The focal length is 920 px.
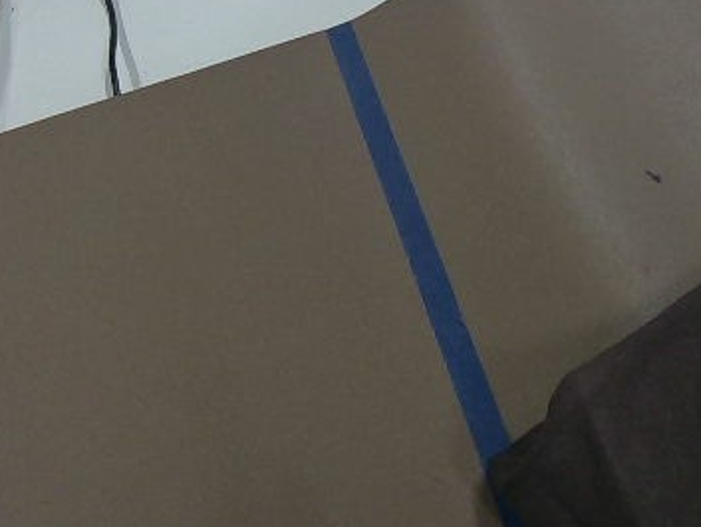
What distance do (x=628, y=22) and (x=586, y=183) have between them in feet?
0.228

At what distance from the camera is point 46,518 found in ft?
0.929

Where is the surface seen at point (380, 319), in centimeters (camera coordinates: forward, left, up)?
(29.4, -0.9, -1.7)

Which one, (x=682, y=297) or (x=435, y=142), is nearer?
(x=682, y=297)

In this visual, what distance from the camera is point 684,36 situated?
323mm

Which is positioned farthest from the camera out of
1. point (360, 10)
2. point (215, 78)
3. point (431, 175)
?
point (360, 10)

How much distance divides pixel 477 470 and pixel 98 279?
142mm

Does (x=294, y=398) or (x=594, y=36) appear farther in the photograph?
(x=594, y=36)

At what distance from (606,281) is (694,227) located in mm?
33

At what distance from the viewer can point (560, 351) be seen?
28.1 cm

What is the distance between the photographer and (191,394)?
29.3cm

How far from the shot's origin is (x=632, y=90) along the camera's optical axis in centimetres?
31.6

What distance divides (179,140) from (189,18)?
188 mm

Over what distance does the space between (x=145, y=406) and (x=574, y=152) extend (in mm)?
163

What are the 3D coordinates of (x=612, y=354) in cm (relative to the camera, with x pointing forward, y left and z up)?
(27.4, -7.7, -2.6)

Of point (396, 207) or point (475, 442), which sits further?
point (396, 207)

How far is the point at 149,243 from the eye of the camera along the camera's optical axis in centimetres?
31.9

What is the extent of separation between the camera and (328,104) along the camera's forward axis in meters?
0.333

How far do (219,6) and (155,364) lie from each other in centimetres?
26.6

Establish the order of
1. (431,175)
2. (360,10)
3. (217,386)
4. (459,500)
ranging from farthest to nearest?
(360,10), (431,175), (217,386), (459,500)

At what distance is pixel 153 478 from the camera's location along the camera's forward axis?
283 millimetres

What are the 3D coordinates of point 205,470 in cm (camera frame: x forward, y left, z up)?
(28.2, 4.3, -6.2)

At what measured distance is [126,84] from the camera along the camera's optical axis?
48.6 cm
